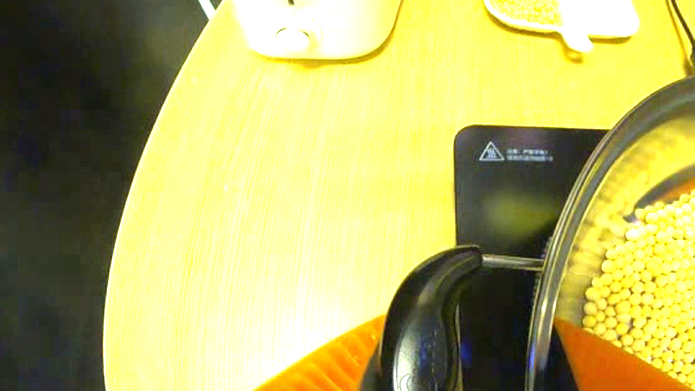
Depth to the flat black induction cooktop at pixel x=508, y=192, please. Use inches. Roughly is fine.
8 inches.
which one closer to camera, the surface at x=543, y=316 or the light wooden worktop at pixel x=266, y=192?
The surface at x=543, y=316.
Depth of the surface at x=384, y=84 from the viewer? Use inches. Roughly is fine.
12 inches.
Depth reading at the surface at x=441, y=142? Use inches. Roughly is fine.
10 inches.
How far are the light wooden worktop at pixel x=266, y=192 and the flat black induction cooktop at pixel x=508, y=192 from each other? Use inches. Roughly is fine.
6 inches.
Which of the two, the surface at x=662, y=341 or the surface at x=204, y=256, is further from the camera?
The surface at x=204, y=256.
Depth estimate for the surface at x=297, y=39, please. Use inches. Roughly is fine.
11 inches.
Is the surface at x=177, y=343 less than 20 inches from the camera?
Yep.
